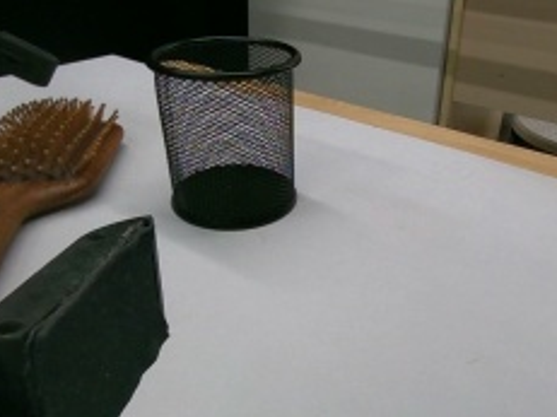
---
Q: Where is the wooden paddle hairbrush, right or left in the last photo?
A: Left.
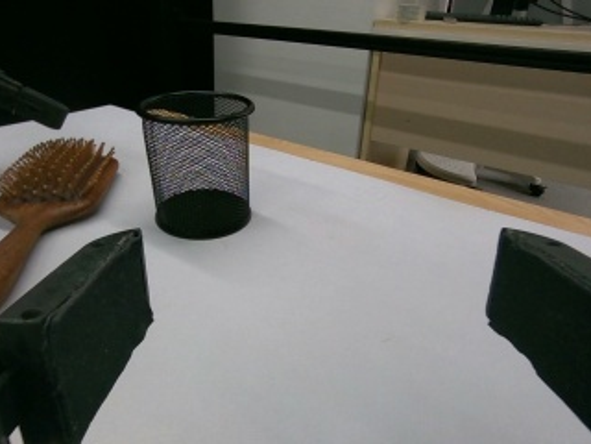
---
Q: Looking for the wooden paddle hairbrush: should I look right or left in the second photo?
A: Left.
